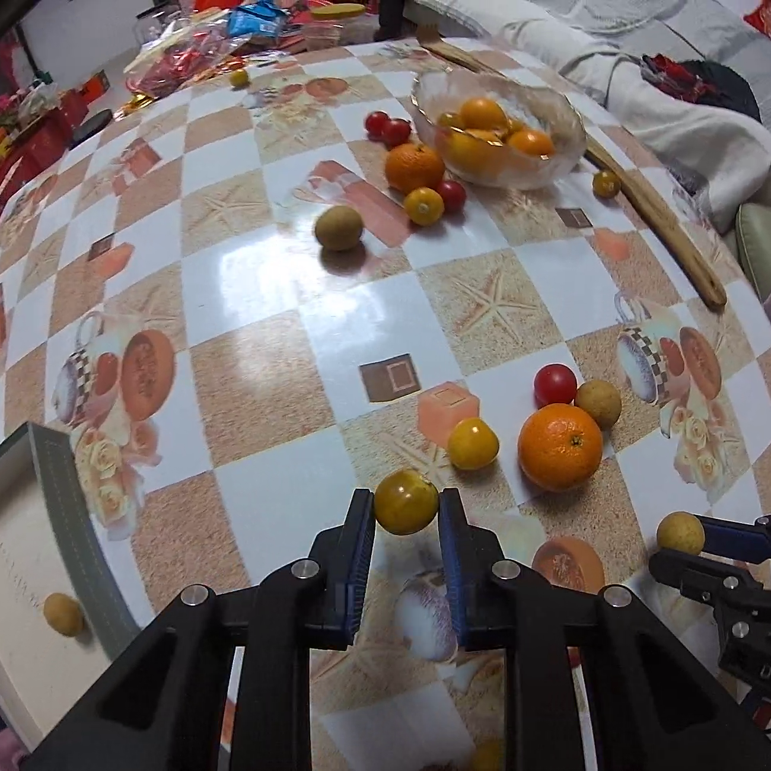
### A rangefinder aimed at the red tomato at pixel <555, 383> accidentally measured the yellow tomato at pixel <405, 502> instead. Is the resulting reading for the red tomato at pixel <555, 383> too low or too high?
Too low

### If the kiwi-like fruit at pixel <338, 227> and the tan fruit at pixel <598, 402> were accidentally swapped, on which side of the kiwi-like fruit at pixel <338, 227> would the tan fruit at pixel <598, 402> then be, right or left?
Left

### Splitting the picture with one vertical line so the red tomato at pixel <555, 383> and the yellow tomato at pixel <405, 502> land on different sides, which side gets the yellow tomato at pixel <405, 502>: left or right?
Left

### Which of the wooden spatula at pixel <659, 226> or the tan fruit at pixel <598, 402> leaves more empty space between itself and the bottom of the image?
The wooden spatula

